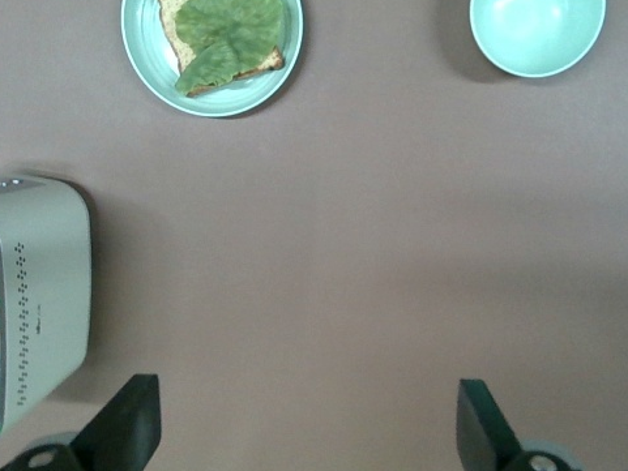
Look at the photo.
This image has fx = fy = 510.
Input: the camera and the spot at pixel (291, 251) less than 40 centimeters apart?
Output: No
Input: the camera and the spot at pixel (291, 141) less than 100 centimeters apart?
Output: Yes
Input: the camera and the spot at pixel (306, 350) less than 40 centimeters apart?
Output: No
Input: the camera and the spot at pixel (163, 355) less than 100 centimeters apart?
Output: Yes
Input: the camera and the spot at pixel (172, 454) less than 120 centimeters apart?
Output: Yes
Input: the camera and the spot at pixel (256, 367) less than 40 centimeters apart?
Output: No
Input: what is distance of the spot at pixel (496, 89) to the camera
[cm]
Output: The camera is 55.6 centimeters from the spot at pixel (496, 89).
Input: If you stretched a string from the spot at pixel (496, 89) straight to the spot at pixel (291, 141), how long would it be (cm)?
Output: Best guess: 24.2 centimeters.
